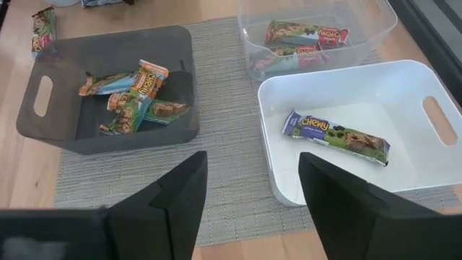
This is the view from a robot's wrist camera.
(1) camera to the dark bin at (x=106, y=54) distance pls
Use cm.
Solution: approx. 32.4 cm
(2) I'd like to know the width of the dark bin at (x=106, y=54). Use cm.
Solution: approx. 15.1 cm
